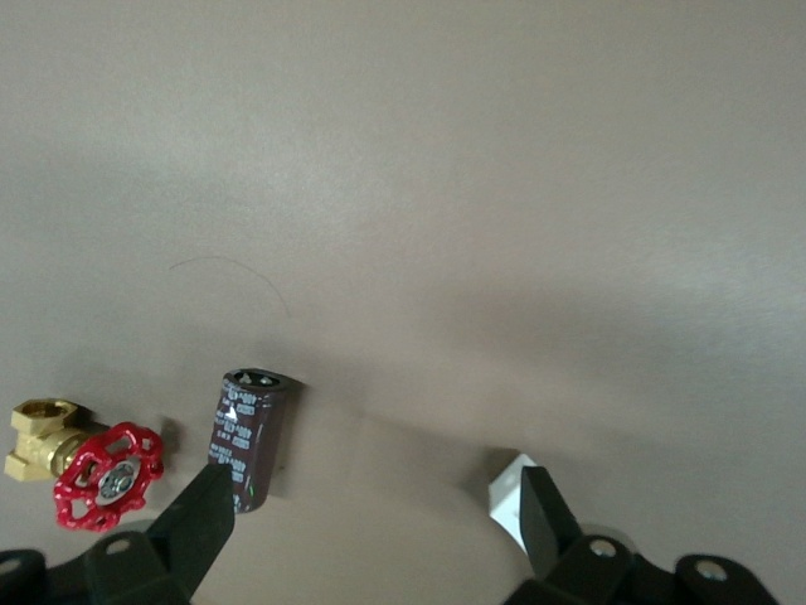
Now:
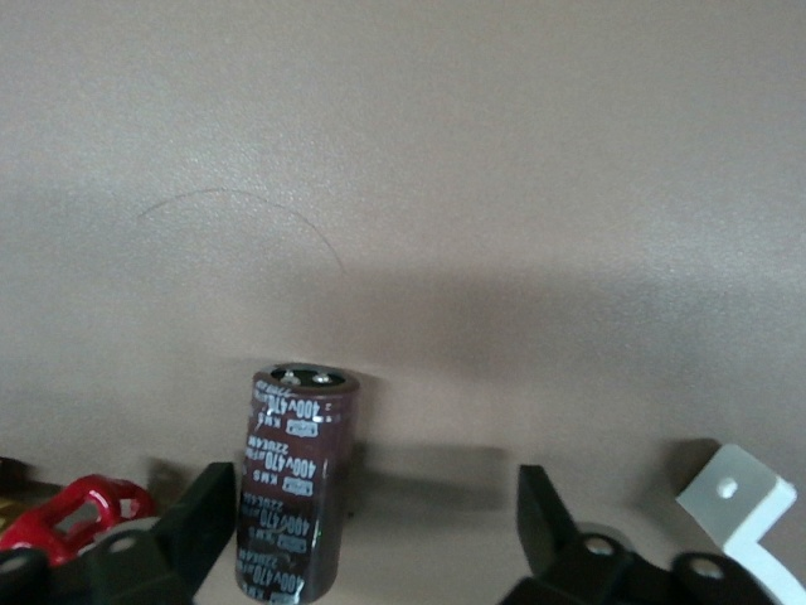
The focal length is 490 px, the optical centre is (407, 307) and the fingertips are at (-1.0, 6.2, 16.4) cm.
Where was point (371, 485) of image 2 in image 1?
[296, 450]
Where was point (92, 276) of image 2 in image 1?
[138, 302]
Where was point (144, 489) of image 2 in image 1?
[158, 435]
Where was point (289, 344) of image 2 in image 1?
[251, 356]
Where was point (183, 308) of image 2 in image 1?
[190, 327]
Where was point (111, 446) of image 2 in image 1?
[141, 406]
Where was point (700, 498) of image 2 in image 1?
[497, 485]
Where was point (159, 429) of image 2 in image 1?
[170, 399]
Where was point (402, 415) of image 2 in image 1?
[318, 408]
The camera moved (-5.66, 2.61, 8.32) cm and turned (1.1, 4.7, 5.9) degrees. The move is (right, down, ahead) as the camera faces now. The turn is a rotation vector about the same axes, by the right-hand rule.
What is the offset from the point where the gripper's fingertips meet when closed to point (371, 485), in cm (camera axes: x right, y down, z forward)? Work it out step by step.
Match in image 1: (296, 450)
Lens distortion: small
Without the rotation = (296, 450) rotated by (-1.1, -4.7, -5.9) degrees = (268, 476)
Disparity in x = 268 − 371 = -103 px
Pixels from centre = 268 − 407 = -139 px
Depth = (focal length × move right − pixels from centre × move ahead) / disparity = (490 × (-5.66) − (-139) × 8.32) / (-103) = (-2773.4 − (-1156.48)) / (-103) = -1616.92 / (-103) = 15.7 cm
Right of the camera = (x − centre x) × depth / focal length = (371 − 407) × 15.7 / 490 = -1.2 cm
Down from the camera = (y − centre y) × depth / focal length = (485 − 307) × 15.7 / 490 = 5.7 cm
Offset = (right, down, depth) − fingertips = (-1.2, 5.7, 15.7) − (-1.0, 6.2, 16.4) = (-0.2, -0.5, -0.7) cm
Would the fingertips close on that exact spot? yes
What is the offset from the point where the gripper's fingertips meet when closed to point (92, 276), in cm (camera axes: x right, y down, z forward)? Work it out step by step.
Match in image 1: (138, 302)
Lens distortion: small
Without the rotation = (138, 302) rotated by (-1.1, -4.7, -5.9) degrees = (84, 343)
Disparity in y = 343 − 276 = 67 px
Pixels from centre = 343 − 307 = 36 px
Depth = (focal length × move down − pixels from centre × move ahead) / disparity = (490 × 2.61 − 36 × 8.32) / 67 = (1278.9 − 299.52) / 67 = 979.38 / 67 = 14.6 cm
Right of the camera = (x − centre x) × depth / focal length = (92 − 407) × 14.6 / 490 = -9.4 cm
Down from the camera = (y − centre y) × depth / focal length = (276 − 307) × 14.6 / 490 = -0.9 cm
Offset = (right, down, depth) − fingertips = (-9.4, -0.9, 14.6) − (-1.0, 6.2, 16.4) = (-8.4, -7.1, -1.8) cm
Would the fingertips close on that exact spot? no
